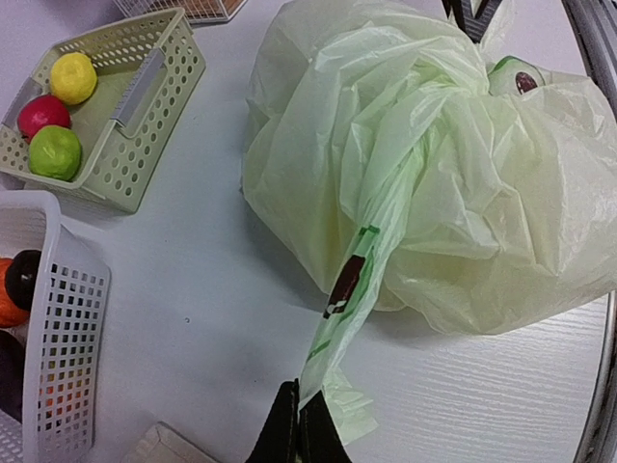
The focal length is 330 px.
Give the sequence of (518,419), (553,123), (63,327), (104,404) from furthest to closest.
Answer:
(104,404) → (63,327) → (518,419) → (553,123)

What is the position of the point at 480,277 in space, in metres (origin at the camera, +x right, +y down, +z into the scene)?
(0.084, 0.024, 0.135)

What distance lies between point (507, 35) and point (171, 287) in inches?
16.80

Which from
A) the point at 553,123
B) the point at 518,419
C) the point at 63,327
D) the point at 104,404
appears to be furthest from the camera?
the point at 104,404

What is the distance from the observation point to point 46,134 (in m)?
0.296

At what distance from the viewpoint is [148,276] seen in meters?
0.272

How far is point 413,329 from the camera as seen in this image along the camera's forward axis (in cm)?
21.1

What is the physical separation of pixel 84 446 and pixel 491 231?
0.357 metres

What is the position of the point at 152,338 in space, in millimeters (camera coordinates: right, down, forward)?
(-126, 96, 253)

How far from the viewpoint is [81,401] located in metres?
0.219

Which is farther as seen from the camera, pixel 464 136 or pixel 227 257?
pixel 227 257

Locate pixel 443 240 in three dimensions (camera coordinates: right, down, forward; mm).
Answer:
(57, 6, 122)

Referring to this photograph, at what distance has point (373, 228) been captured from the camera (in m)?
0.105

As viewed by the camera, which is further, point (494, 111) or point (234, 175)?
point (234, 175)

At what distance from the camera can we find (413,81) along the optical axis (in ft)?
0.388

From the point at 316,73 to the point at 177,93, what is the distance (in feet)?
0.774

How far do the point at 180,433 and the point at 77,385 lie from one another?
0.099 metres

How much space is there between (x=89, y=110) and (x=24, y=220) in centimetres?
21.9

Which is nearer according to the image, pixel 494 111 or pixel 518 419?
pixel 494 111

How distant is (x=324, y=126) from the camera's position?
5.25 inches

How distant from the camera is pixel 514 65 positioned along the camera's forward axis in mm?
156

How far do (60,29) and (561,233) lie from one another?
2.179 feet

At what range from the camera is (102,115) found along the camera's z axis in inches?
14.28
